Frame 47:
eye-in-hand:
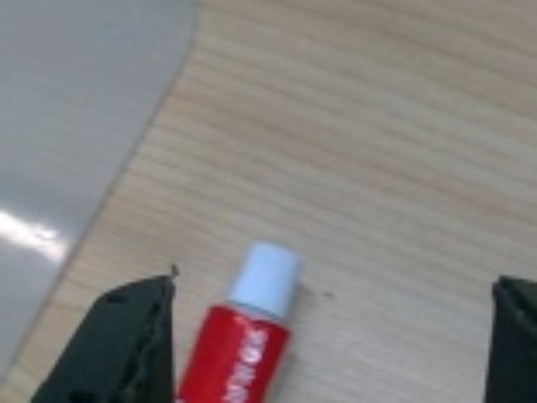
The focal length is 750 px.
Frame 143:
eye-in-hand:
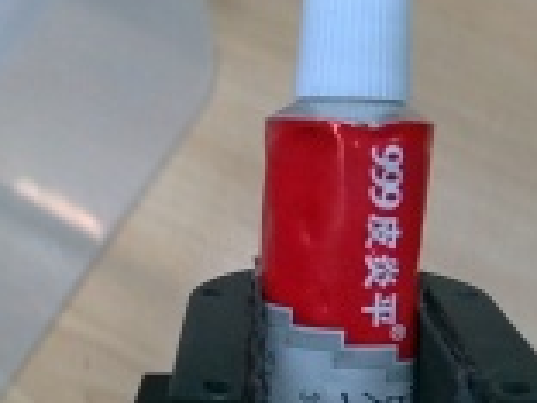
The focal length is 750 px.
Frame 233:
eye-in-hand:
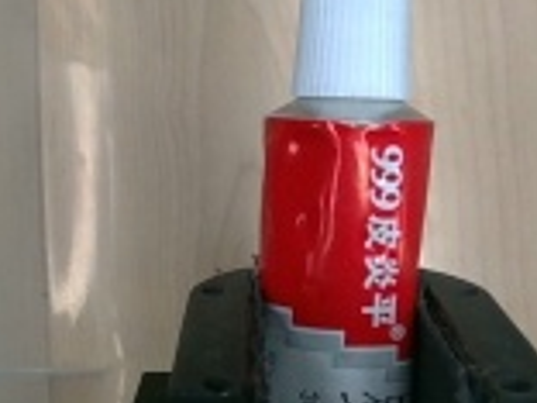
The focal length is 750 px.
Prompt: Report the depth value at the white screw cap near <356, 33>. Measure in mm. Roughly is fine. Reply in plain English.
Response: Measured from the camera, the white screw cap near <356, 33> is 92 mm away.

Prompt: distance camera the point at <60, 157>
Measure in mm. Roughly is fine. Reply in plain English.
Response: The point at <60, 157> lies at roughly 205 mm from the camera.

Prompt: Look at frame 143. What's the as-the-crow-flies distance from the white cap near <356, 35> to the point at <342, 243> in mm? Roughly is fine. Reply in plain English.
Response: Measured in 3D, the distance from the white cap near <356, 35> to the point at <342, 243> is 24 mm.

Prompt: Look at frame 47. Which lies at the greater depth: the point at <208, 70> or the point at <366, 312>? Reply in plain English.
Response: Of the point at <208, 70> and the point at <366, 312>, the one sitting further away is the point at <208, 70>.

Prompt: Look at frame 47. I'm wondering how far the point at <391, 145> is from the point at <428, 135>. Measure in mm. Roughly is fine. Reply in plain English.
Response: The point at <428, 135> and the point at <391, 145> sit about 11 mm from each other.

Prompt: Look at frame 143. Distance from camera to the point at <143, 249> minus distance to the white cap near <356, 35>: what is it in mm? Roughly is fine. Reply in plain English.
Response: With the white cap near <356, 35> set to zero depth, the point at <143, 249> sits at 121 mm.

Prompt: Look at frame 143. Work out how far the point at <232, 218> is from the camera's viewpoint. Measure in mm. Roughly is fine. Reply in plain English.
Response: The distance from the camera to the point at <232, 218> is 214 mm.

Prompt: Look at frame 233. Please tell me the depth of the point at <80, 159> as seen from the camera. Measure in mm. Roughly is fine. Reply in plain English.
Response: The range from the camera to the point at <80, 159> is 205 mm.

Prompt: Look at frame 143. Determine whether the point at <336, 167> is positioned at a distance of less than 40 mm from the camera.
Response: No

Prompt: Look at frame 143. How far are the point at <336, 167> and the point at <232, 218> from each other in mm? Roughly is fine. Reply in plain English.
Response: The estimated distance from the point at <232, 218> to the point at <336, 167> is 127 mm.

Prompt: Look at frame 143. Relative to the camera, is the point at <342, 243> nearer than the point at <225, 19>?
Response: Yes

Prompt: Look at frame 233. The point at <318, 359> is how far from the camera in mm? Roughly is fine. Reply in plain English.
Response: The point at <318, 359> appears at a camera distance of 90 mm.

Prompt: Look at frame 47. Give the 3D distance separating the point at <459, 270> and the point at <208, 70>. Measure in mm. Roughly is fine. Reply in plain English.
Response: A string stretched from the point at <459, 270> to the point at <208, 70> would measure 90 mm.

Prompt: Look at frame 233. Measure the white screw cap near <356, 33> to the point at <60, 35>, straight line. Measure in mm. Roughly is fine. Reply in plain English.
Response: As the crow flies, the white screw cap near <356, 33> to the point at <60, 35> is 141 mm.

